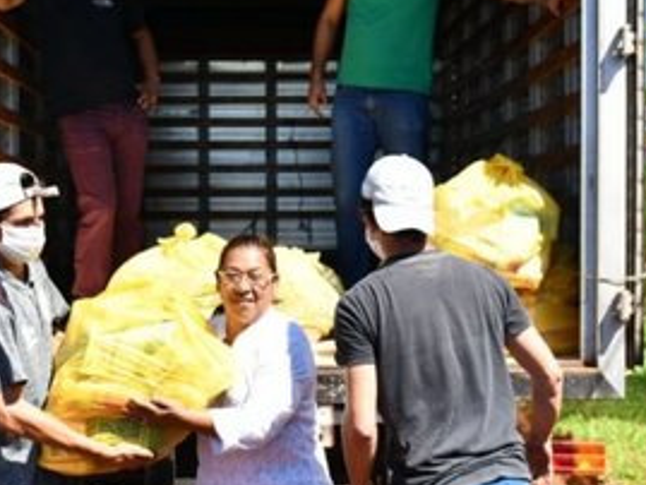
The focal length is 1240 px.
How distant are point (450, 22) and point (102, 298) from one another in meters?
4.71

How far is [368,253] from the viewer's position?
5.80 metres

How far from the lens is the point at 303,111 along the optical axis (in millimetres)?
9088

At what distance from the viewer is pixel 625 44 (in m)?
4.31

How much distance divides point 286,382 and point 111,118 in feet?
9.61

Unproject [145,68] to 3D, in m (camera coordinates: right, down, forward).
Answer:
(-0.88, -0.86, 6.16)

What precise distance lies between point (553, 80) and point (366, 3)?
3.31ft

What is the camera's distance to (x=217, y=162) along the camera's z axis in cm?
906

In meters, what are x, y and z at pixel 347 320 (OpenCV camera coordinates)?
(0.06, 0.20, 3.14)

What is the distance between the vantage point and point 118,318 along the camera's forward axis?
11.8ft

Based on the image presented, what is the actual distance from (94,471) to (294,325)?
0.69 m

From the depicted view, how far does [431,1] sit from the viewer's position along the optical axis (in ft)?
19.0

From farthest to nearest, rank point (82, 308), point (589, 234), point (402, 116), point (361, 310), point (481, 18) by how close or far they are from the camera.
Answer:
point (481, 18) → point (402, 116) → point (589, 234) → point (82, 308) → point (361, 310)

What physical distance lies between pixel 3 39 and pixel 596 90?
9.67ft

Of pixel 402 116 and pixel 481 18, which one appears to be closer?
pixel 402 116

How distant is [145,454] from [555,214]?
2.15 metres

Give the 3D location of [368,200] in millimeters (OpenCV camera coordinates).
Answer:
(120, -110, 3263)

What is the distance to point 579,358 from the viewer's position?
15.0 ft

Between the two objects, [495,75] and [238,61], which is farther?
[238,61]

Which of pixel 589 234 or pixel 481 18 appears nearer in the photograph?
pixel 589 234

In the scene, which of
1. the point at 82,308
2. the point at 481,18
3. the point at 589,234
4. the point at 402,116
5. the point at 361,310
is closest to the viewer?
the point at 361,310

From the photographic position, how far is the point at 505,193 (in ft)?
15.8

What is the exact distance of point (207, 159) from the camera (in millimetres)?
9042
